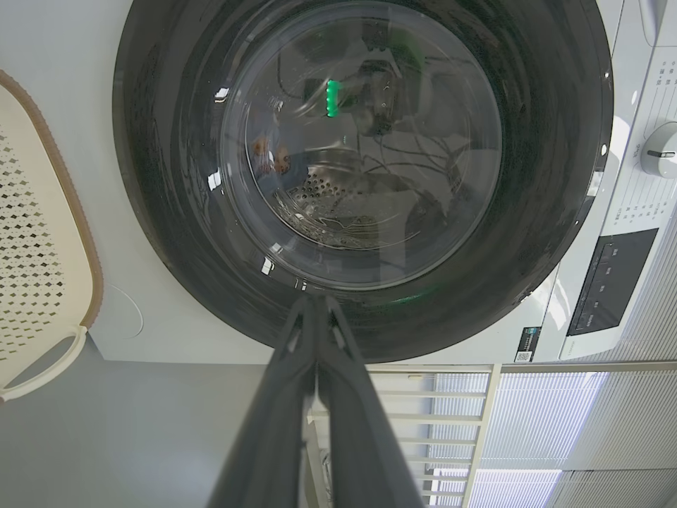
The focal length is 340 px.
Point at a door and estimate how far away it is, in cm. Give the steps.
Pixel: (170, 176)
Opposite edges: (124, 181), (592, 181)
Apparent span = 592 - 124 = 468 px
Real span ≈ 43.1 cm
Distance from the camera = focal length × real span / apparent span = 340 × 43.1 / 468 = 31.3 cm
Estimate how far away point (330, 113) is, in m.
0.35
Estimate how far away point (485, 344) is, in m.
0.43
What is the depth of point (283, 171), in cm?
37.9
